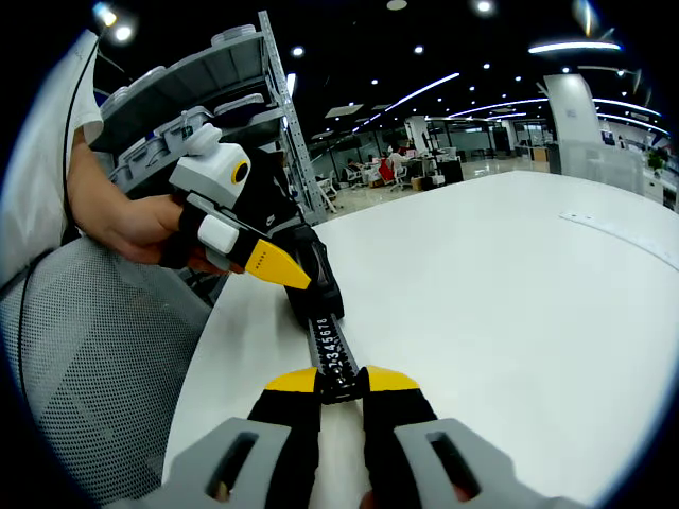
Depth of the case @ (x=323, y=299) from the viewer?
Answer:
18.1 cm
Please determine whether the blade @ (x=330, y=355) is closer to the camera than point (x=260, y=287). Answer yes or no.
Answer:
yes
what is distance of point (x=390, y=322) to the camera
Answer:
18.2 cm
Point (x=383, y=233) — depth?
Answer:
39.2 cm
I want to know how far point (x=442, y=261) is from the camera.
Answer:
24.7 cm
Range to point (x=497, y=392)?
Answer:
9.2 cm
